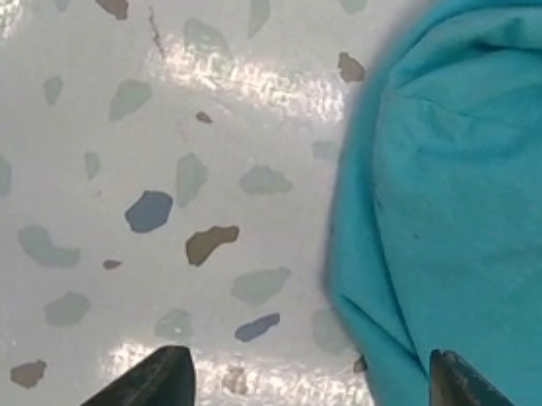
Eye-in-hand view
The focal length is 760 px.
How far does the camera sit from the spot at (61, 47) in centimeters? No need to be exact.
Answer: 24
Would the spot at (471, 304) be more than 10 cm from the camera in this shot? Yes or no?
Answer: yes
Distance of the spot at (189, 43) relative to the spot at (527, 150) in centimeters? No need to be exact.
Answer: 11
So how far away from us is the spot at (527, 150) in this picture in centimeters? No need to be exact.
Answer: 24
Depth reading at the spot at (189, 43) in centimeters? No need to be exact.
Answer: 25
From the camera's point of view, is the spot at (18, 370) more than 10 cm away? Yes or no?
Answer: yes
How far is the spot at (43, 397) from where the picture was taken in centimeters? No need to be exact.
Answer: 25
